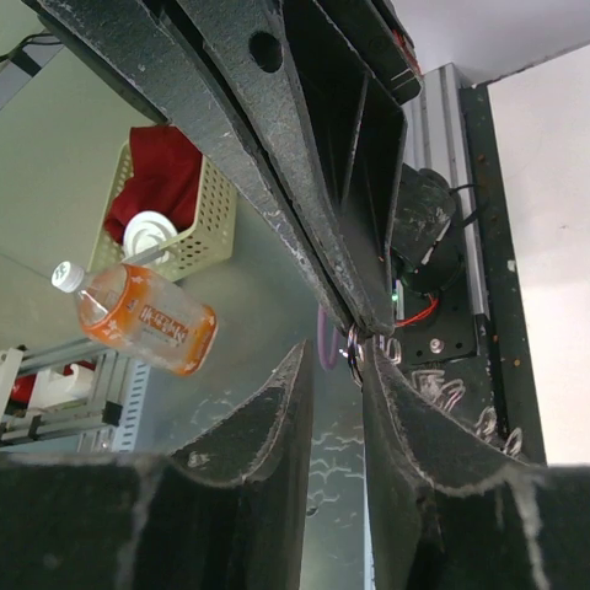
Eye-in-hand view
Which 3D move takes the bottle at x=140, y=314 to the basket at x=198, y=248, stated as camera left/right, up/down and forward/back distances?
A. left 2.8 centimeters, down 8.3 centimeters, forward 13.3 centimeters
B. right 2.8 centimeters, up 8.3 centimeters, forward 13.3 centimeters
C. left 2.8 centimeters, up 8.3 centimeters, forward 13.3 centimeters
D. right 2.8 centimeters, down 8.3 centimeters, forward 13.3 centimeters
B
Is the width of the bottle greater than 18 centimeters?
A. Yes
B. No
B
